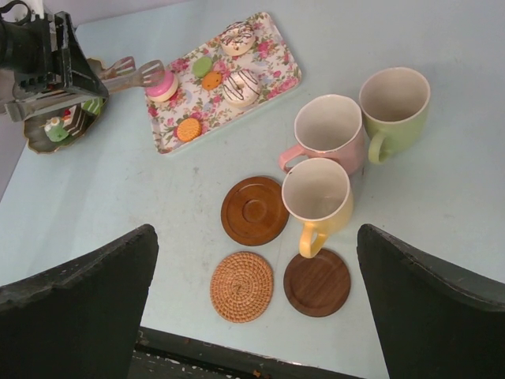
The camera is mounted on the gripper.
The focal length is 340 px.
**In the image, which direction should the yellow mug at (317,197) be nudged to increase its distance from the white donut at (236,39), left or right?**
right

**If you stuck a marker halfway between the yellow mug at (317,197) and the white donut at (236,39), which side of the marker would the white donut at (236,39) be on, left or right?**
left

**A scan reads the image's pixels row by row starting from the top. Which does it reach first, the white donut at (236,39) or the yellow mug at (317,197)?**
the white donut

